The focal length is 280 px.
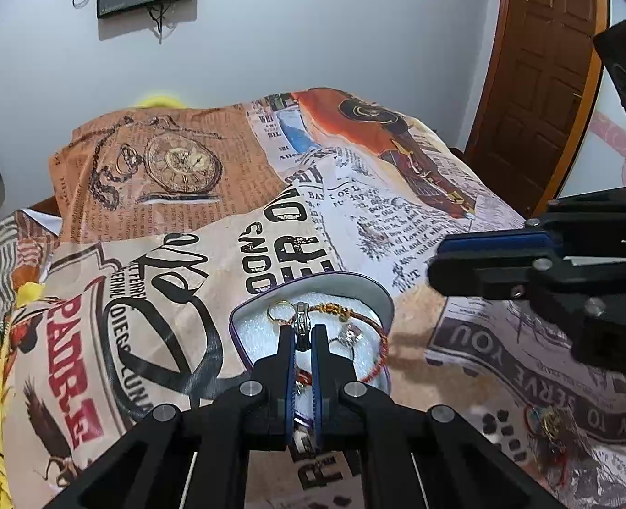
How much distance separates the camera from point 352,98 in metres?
0.61

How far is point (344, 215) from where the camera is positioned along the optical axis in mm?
281

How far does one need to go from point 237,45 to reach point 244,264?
1.19 meters

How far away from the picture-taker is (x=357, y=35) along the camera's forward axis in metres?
1.10

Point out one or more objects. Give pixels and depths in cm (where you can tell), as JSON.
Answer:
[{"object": "newspaper-print bedspread", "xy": [167, 289], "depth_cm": 19.8}, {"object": "small oval jewelry box", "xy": [350, 289], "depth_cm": 18.5}, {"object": "red-and-gold cord bracelet", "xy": [378, 334]}, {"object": "thin gold ring", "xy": [279, 312]}, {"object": "small silver stone ring", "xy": [351, 334]}, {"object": "silver band ring", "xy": [302, 323]}]

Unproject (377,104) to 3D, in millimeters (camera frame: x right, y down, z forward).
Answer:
(162, -374, 621)

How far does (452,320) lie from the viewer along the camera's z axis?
0.17 metres

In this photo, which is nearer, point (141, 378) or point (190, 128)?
point (141, 378)

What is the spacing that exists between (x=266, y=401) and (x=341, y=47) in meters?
1.51

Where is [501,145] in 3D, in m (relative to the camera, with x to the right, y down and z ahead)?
(1.321, -0.768, 1.538)

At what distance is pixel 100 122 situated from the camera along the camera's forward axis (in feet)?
1.16

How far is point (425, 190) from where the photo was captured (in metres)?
0.38

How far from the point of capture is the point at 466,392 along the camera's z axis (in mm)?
130

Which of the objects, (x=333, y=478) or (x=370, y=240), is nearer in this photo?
(x=333, y=478)

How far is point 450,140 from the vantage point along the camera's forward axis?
1.91 m

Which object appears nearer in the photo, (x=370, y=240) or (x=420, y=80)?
(x=370, y=240)

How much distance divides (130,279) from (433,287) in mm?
226

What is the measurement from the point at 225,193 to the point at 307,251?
23.3cm
